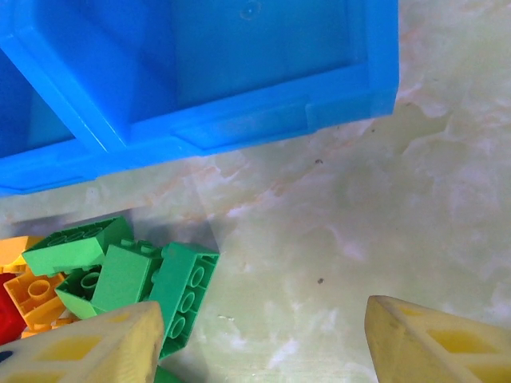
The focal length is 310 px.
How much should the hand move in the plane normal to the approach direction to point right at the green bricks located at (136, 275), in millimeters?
left 73 millimetres and down 49 millimetres
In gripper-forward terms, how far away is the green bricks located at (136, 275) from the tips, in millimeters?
76 millimetres
